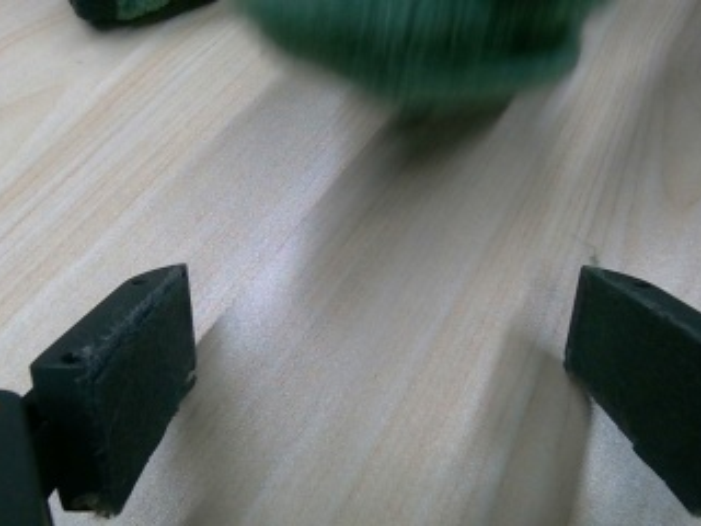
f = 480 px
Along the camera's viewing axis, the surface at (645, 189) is 127 mm out.
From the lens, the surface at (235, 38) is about 152 mm away.
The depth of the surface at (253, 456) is 94 mm.
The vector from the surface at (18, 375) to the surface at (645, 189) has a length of 158 mm.
